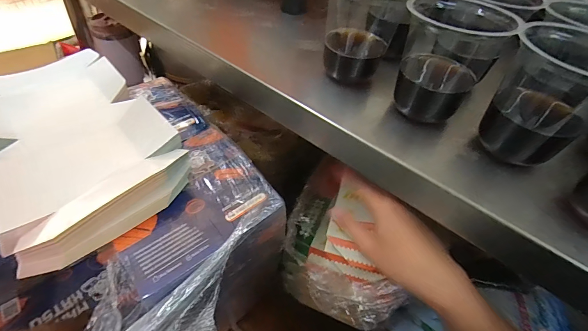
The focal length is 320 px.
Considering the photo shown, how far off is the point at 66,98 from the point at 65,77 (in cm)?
4.6

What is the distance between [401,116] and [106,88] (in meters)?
0.387

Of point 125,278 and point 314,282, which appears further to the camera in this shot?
point 314,282

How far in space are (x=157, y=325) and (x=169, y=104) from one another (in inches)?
11.74

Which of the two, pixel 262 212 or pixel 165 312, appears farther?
pixel 262 212

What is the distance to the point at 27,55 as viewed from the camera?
0.665 metres

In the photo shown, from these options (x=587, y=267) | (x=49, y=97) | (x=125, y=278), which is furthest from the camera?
(x=49, y=97)

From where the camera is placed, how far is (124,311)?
28.5 centimetres

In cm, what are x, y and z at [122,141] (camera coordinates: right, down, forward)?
(-20.1, -2.8, 36.5)

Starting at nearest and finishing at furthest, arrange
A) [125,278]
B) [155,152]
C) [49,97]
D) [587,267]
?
[587,267]
[125,278]
[155,152]
[49,97]

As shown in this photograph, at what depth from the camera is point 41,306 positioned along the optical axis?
439 millimetres

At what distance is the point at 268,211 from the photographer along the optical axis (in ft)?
1.210

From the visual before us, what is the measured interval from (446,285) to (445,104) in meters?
0.159

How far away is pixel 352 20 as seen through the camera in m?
0.320

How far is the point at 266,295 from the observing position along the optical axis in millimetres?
606

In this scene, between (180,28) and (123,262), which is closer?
(123,262)

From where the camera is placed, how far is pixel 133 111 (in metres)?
0.387

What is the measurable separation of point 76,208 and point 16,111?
0.200 m

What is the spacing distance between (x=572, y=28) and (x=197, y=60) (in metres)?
0.382

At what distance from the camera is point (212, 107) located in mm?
688

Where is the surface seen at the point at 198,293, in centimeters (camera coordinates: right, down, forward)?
(-9.4, 12.5, 31.8)

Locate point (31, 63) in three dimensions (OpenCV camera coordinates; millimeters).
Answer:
(-562, -217, 652)

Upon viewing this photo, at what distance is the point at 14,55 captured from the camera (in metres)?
0.656
